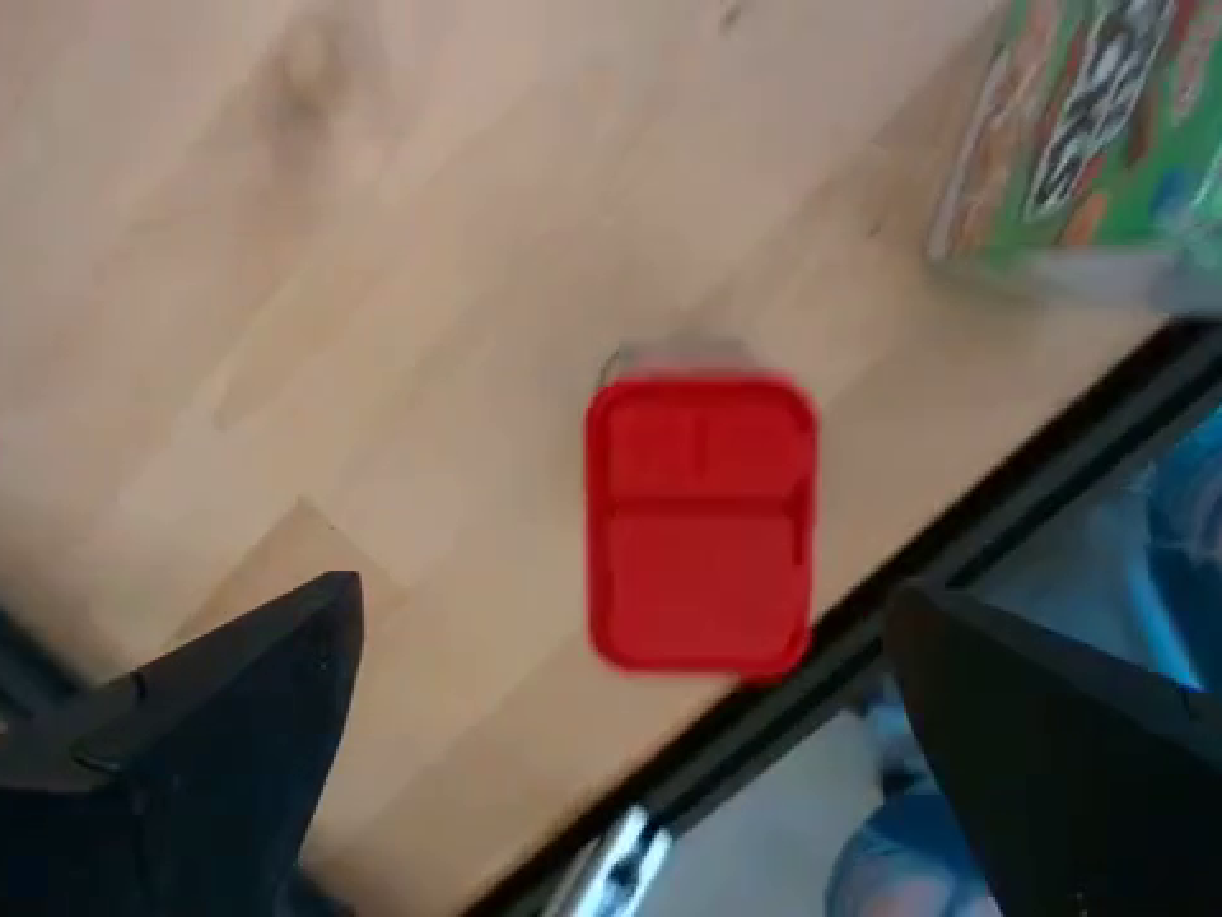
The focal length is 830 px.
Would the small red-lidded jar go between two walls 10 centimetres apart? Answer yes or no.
Yes

